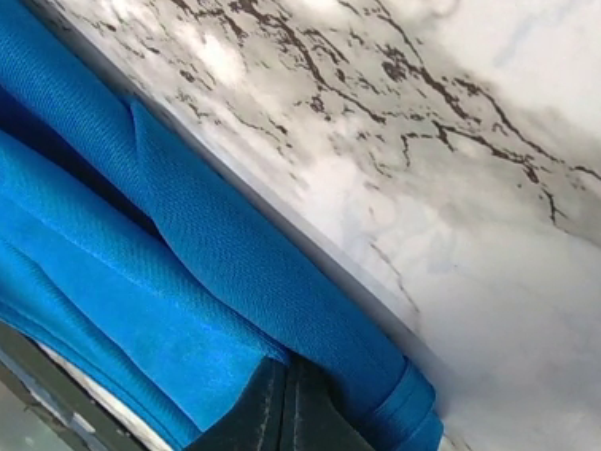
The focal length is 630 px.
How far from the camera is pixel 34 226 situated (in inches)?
6.65

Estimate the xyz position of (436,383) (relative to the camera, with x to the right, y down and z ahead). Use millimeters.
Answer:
(28, 33, 126)

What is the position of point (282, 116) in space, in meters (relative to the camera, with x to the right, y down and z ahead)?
(-0.003, -0.018, 0.109)

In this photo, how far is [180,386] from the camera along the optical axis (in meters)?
0.180

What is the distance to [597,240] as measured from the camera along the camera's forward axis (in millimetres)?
85

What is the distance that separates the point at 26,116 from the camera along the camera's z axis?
0.143m

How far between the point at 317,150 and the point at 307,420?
46 millimetres

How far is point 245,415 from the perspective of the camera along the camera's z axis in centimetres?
10.2

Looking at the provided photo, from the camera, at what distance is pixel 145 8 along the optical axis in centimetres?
11.5

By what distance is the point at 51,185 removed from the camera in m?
0.141

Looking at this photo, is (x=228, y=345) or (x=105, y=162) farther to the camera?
(x=228, y=345)

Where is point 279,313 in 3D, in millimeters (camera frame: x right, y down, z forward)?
(-4, 18, 124)

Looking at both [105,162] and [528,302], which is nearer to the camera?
[528,302]

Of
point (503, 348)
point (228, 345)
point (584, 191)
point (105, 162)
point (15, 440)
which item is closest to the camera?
point (584, 191)

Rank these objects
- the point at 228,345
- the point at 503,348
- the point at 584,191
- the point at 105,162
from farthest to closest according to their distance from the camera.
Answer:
the point at 228,345 → the point at 105,162 → the point at 503,348 → the point at 584,191

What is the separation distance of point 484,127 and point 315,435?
5.1cm

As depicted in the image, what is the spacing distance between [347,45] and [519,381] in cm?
6.6

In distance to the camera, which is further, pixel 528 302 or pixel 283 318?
pixel 283 318

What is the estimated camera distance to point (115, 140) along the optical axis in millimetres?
128

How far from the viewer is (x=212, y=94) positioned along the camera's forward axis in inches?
4.63

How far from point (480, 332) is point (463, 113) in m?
0.042

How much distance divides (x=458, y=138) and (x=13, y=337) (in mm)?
321

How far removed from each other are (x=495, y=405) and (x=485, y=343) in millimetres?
17
